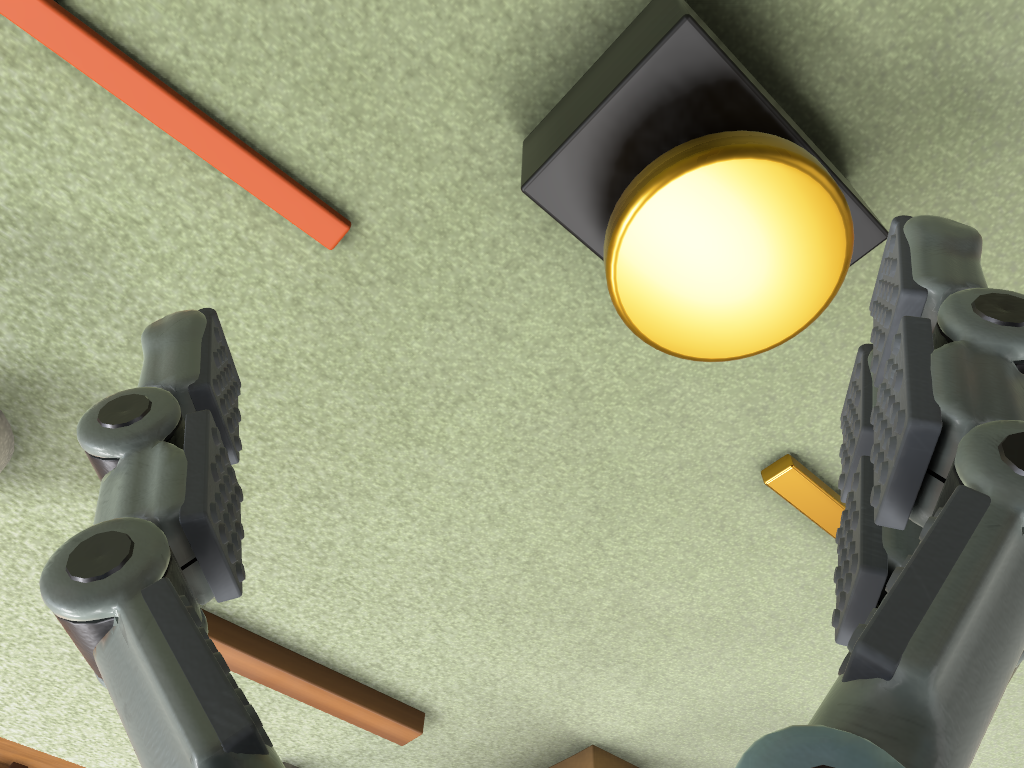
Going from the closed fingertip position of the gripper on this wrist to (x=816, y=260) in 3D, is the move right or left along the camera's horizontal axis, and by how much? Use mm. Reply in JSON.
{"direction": "right", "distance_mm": 106}

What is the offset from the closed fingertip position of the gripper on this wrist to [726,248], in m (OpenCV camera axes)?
(0.072, -0.040, 0.132)

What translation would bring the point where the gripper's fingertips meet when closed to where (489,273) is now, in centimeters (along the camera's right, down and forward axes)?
(-1.7, -4.9, 25.5)

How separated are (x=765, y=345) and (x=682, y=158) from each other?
0.279 ft

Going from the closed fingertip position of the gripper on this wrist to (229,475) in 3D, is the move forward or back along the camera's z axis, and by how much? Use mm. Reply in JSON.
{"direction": "back", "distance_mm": 26}

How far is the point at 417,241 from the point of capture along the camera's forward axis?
0.39 metres

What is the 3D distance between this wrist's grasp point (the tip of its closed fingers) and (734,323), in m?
0.17

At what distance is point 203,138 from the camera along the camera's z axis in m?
0.35

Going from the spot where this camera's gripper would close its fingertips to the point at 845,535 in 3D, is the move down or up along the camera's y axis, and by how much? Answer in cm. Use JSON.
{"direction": "down", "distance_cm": 3.2}

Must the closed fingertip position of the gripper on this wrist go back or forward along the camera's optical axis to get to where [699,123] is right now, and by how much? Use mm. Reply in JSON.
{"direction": "forward", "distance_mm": 150}

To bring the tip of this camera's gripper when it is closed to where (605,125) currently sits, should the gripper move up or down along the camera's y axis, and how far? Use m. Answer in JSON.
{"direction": "up", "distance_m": 0.091}

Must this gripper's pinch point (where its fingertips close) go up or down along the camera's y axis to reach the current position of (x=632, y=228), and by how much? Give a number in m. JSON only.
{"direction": "up", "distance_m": 0.046}

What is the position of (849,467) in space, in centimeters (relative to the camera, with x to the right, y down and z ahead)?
(5.8, 1.4, 13.2)

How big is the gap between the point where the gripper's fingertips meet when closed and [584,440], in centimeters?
33.0

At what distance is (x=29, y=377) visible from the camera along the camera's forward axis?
45.2 centimetres

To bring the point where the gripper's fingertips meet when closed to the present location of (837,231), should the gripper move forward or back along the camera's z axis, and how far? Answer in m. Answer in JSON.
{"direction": "forward", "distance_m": 0.127}

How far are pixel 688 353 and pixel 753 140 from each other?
0.278ft

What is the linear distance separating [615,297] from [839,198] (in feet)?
0.28

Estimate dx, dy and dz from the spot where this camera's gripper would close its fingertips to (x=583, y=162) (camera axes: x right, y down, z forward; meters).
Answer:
(0.023, -0.079, 0.161)

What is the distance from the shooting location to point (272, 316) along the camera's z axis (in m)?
0.42
